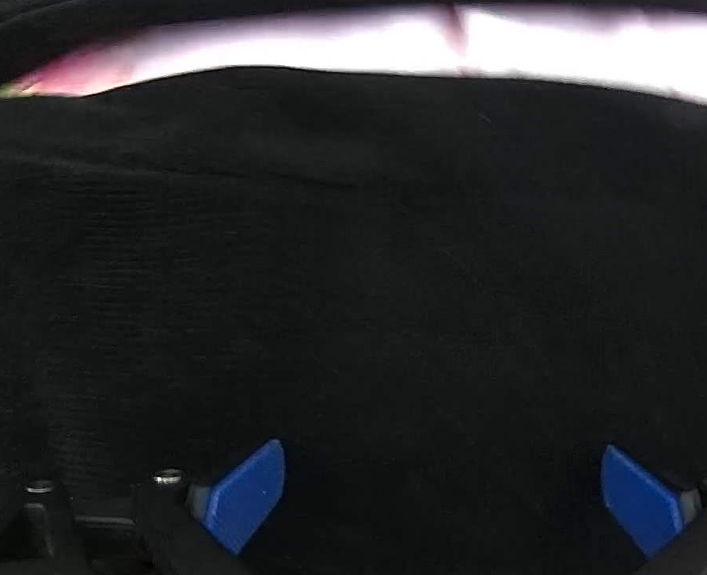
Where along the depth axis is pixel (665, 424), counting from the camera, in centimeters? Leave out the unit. 14.6
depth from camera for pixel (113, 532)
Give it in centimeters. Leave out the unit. 8.4
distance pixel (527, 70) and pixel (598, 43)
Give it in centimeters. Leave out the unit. 3.0
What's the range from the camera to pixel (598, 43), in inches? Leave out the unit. 6.9
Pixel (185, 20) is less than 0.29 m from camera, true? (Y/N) Y
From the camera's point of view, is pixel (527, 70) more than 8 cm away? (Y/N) Y
